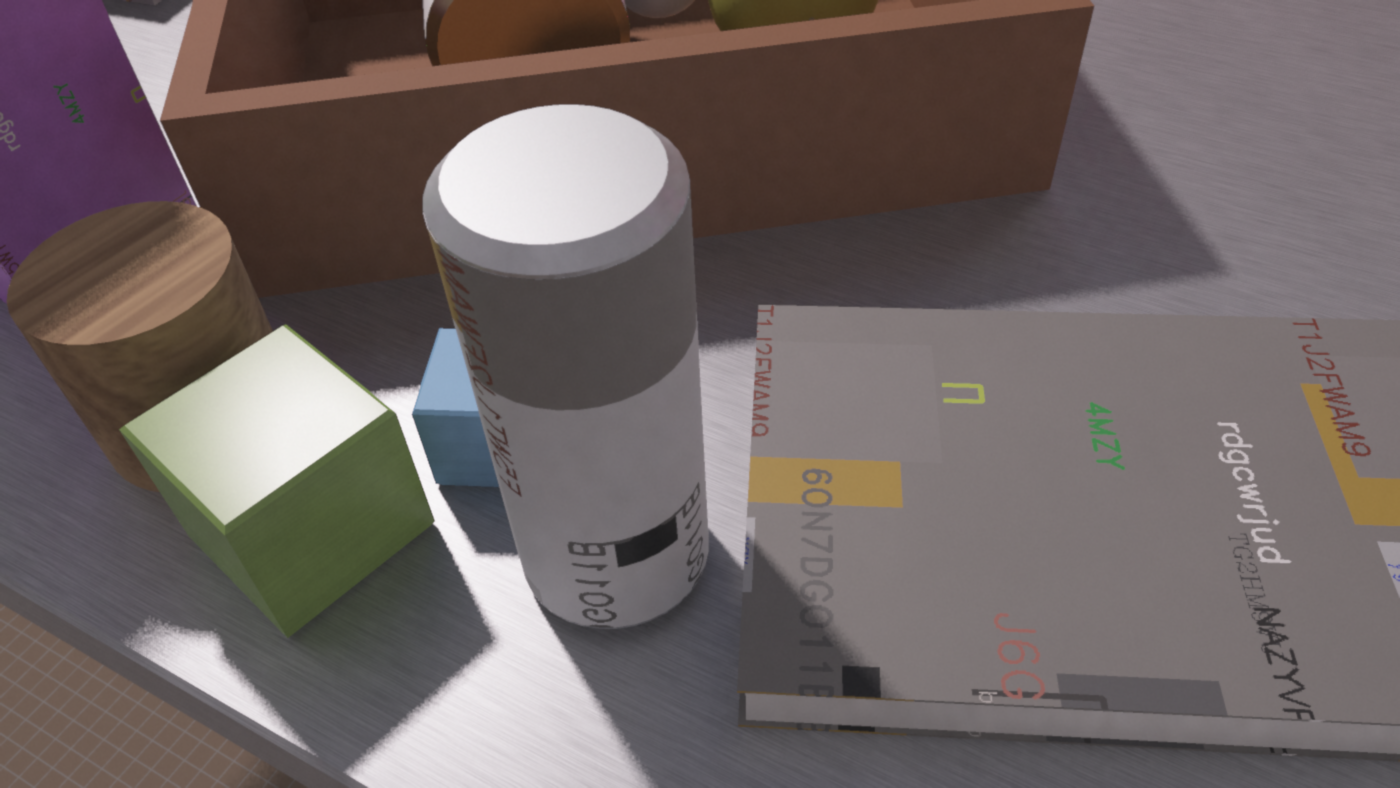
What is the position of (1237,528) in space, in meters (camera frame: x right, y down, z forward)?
(0.142, 0.035, 0.294)

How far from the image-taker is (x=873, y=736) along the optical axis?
0.279m

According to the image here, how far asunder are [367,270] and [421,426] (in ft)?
0.342

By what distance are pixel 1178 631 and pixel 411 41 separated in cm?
40.5

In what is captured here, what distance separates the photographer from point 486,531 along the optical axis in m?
0.326

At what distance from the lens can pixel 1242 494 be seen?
30.1 cm

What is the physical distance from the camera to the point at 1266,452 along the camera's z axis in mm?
310

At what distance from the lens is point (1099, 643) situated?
27.3 centimetres

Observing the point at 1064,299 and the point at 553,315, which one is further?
the point at 1064,299

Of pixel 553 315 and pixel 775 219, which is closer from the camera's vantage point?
pixel 553 315

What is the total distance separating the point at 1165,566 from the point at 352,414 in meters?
0.214

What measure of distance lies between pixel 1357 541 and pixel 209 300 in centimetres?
31.2

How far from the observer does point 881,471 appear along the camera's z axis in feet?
1.020

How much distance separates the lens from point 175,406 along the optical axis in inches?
11.56

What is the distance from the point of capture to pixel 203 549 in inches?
12.57

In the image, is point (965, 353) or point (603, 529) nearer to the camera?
point (603, 529)

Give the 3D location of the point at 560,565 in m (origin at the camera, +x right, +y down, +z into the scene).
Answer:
(-0.035, 0.043, 0.278)
